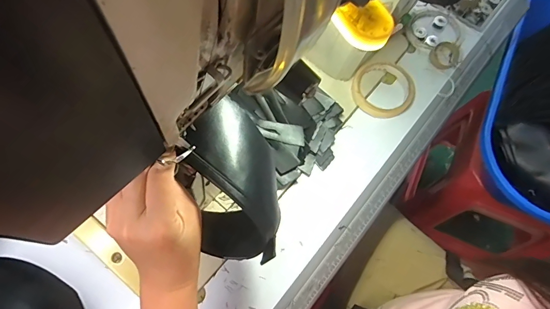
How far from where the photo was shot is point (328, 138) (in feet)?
1.60

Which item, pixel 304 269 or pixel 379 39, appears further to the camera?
pixel 304 269

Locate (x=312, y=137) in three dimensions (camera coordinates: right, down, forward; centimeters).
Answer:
(5.0, -2.3, 47.5)

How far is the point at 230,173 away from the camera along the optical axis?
28.8cm

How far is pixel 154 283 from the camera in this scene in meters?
0.29

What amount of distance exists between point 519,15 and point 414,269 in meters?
0.47

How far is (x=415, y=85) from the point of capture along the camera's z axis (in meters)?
0.53

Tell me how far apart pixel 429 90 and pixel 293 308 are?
368 millimetres

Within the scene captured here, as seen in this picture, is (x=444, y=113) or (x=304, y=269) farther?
(x=444, y=113)

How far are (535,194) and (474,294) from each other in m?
0.40

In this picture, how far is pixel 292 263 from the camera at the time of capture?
17.20 inches

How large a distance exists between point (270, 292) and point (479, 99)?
2.366 ft

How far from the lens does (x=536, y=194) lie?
1.914 feet

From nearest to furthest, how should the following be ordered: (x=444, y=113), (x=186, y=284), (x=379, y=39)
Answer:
(x=379, y=39) < (x=186, y=284) < (x=444, y=113)

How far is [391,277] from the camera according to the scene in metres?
0.55

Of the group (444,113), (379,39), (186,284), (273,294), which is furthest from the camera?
(444,113)

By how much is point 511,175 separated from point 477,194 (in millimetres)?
161

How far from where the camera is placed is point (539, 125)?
23.91 inches

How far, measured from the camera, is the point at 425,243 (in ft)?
1.88

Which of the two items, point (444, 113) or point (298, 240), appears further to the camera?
point (444, 113)

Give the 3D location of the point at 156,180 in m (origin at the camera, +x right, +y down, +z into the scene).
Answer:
(-0.086, 0.019, 0.256)

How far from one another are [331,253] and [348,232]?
36 millimetres

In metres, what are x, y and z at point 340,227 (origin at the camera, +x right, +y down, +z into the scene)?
(0.085, 0.094, 0.457)
